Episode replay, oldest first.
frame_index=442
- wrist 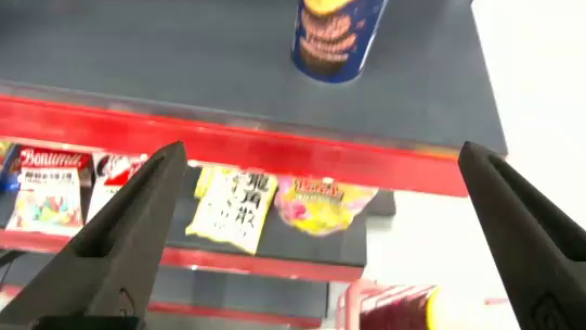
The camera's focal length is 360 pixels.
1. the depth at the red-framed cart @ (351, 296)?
16.5 inches
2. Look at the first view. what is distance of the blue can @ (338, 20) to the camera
9.6 inches
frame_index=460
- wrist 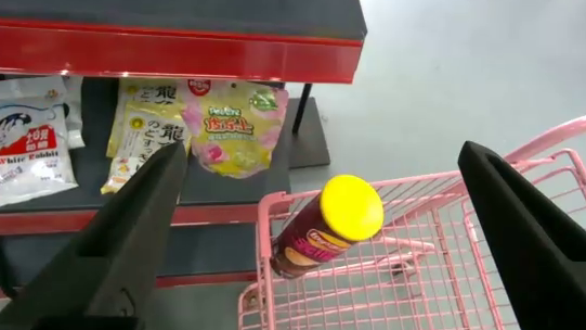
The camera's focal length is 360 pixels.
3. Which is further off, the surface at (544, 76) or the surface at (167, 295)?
the surface at (544, 76)
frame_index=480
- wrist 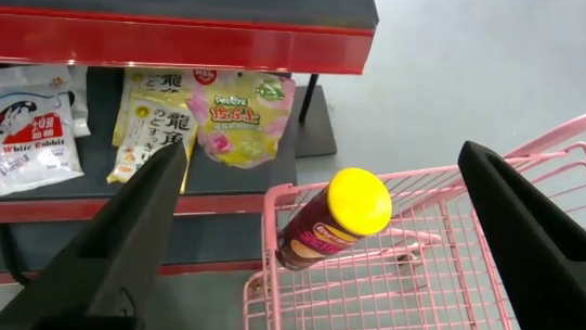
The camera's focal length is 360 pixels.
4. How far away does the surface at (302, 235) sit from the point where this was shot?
16.1 inches
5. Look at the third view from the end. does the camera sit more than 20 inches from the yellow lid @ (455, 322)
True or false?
false
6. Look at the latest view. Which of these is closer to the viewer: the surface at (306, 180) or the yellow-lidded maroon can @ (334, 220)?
the yellow-lidded maroon can @ (334, 220)
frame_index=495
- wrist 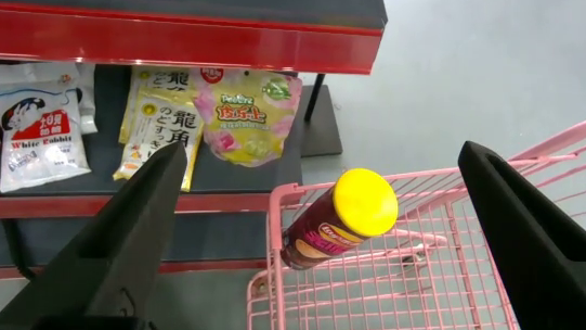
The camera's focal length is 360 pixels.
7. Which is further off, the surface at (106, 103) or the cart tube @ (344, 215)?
the surface at (106, 103)
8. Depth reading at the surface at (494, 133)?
57.8 inches
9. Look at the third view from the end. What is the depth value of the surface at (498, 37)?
71.1 inches
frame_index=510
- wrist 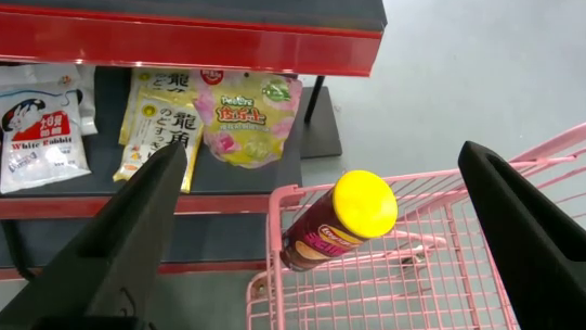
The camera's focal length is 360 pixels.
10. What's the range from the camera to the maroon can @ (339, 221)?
12.7 inches
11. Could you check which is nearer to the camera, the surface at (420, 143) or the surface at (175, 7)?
the surface at (175, 7)
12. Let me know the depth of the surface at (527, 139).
58.5 inches
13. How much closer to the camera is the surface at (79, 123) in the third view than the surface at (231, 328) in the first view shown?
16.1 inches
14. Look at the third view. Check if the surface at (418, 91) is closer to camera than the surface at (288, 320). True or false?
false
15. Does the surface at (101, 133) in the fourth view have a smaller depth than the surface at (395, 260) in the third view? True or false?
true
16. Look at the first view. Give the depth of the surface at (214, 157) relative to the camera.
11.1 inches
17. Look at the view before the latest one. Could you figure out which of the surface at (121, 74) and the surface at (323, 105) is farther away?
the surface at (323, 105)
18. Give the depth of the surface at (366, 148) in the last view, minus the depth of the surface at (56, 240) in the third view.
16.8 inches
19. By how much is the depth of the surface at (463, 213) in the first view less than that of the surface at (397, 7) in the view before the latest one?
12.9 inches
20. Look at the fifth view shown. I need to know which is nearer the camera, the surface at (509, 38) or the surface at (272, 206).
the surface at (272, 206)
